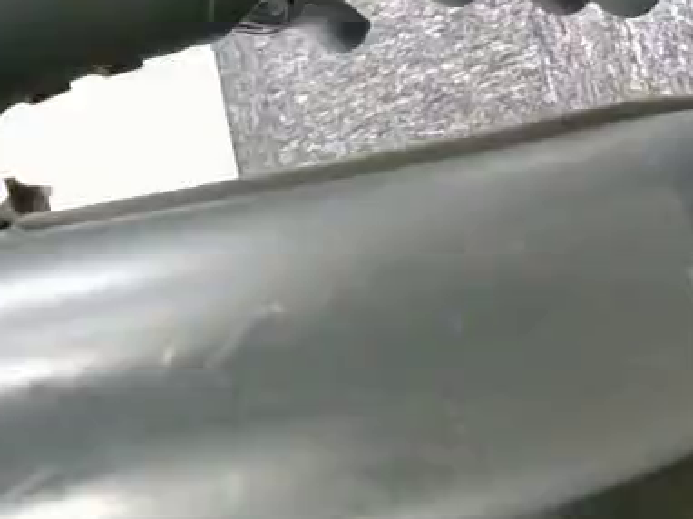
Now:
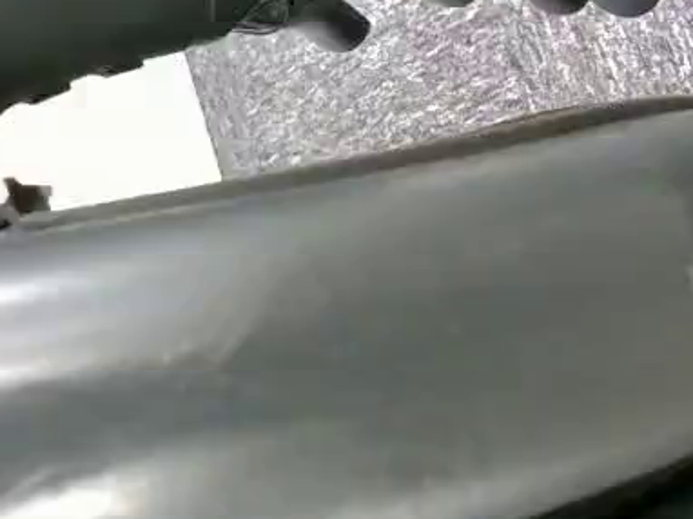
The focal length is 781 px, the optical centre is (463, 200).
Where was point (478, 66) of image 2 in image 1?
[501, 29]
